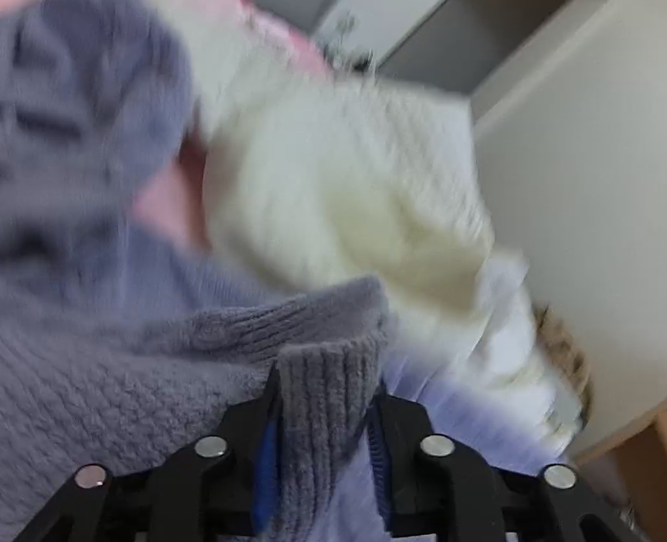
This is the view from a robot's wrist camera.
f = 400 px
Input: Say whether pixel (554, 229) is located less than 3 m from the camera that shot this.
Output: yep
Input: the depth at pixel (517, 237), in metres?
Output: 2.0
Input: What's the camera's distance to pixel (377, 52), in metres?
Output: 1.8
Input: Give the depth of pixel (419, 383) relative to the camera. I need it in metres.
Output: 0.2
